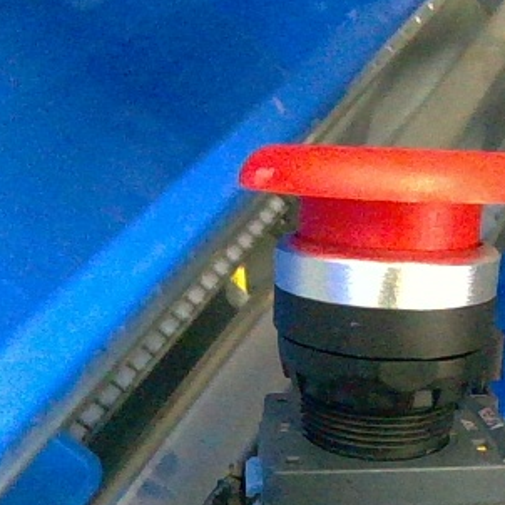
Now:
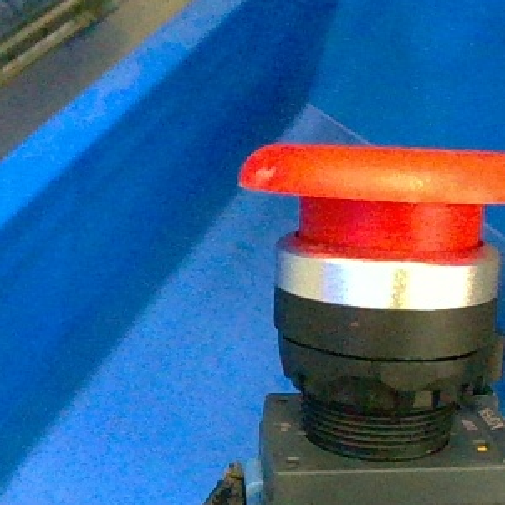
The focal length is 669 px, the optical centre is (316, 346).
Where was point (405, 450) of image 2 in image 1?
moved
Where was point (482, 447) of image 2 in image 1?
on the gripper
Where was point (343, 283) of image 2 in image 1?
moved
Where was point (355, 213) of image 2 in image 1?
moved
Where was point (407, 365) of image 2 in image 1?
moved
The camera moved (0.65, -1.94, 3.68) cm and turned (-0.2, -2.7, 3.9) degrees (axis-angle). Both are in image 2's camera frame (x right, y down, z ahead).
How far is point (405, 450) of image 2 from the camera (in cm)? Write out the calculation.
Same point in image 1: it moved, so can't triangulate
Estimated depth ≈ 8.4 cm
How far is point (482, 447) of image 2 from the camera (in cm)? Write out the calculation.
Same point in image 1: it moves with the camera, so can't triangulate
Estimated depth ≈ 8.9 cm
